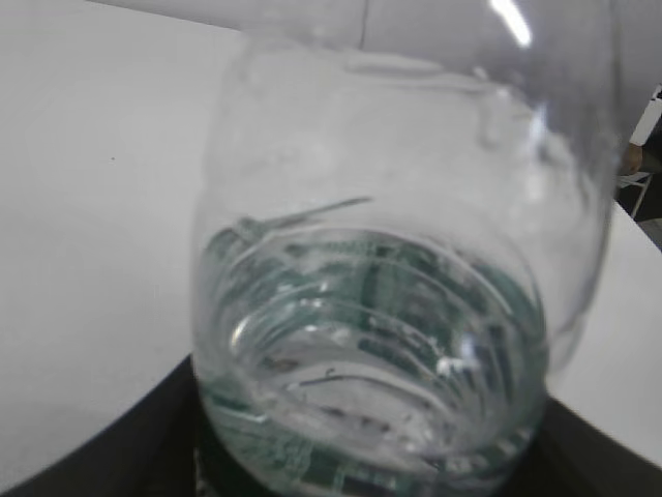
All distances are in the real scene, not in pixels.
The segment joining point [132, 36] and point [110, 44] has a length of 4.2 cm.
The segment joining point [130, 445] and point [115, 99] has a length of 34.3 cm.
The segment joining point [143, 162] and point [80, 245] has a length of 9.2 cm.
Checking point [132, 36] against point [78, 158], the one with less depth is point [78, 158].
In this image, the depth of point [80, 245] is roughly 22.1 cm.
